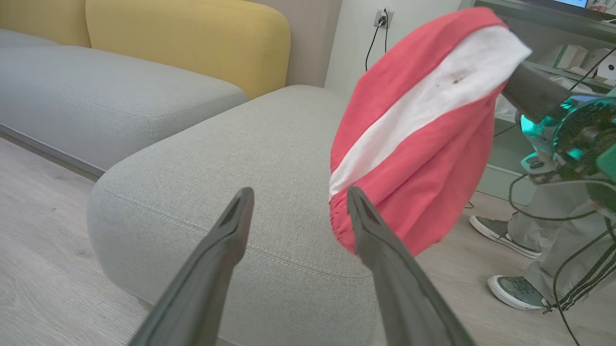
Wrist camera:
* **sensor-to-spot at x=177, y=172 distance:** 41.6 cm
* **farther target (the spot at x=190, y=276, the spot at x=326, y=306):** The spot at x=326, y=306
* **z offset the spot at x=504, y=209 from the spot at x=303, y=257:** 88.9 cm
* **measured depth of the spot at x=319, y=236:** 35.5 cm
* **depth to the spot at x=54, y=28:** 127.7 cm
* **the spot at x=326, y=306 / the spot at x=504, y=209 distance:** 137.0 cm
